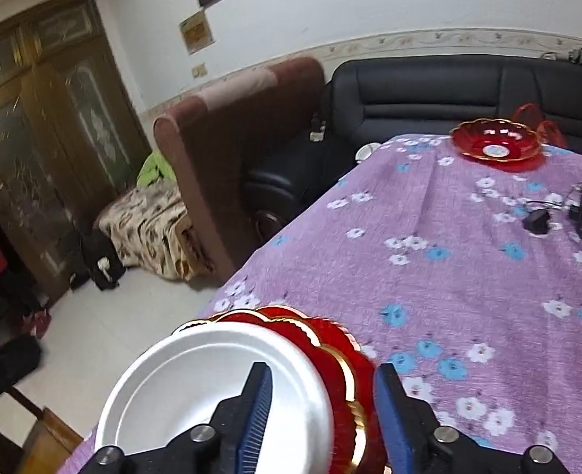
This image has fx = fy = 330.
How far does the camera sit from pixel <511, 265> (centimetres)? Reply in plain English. I'd say 26.5 cm.
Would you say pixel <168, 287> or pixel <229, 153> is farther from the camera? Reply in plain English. Pixel <168, 287>, I'd say.
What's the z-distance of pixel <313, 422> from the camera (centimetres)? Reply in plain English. It's roughly 12.1 cm from the lens.
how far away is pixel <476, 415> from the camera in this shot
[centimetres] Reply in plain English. Approximately 16.7 cm.
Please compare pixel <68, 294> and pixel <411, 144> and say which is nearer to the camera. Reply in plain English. I'd say pixel <411, 144>.
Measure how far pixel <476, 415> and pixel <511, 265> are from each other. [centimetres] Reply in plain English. About 16.4 cm apart.
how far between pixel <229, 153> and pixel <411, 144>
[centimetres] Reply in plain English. Just about 91.1 cm.
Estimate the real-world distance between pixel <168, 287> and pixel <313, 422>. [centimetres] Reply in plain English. Approximately 190.3 cm.
